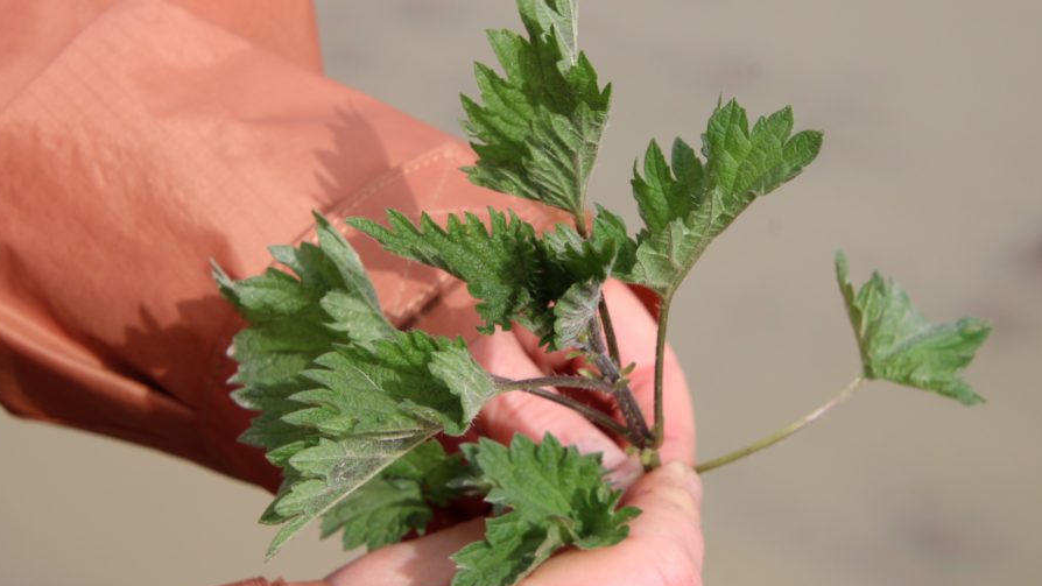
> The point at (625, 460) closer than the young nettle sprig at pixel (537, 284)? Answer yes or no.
No.
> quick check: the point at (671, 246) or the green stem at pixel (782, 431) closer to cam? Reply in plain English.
Weighing the point at (671, 246) against the green stem at pixel (782, 431) for camera distance, the nearer is the point at (671, 246).
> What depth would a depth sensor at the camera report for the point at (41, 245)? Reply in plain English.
In camera coordinates, the point at (41, 245) has a depth of 59 cm.
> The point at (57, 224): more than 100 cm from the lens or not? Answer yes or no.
No.
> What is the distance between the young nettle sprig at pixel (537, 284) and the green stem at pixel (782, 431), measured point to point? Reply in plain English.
The Euclidean distance from the young nettle sprig at pixel (537, 284) to the green stem at pixel (782, 431) measures 10 cm.
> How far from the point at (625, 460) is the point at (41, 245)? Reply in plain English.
The 3D distance between the point at (41, 245) and the point at (625, 460) comes to 22 cm.
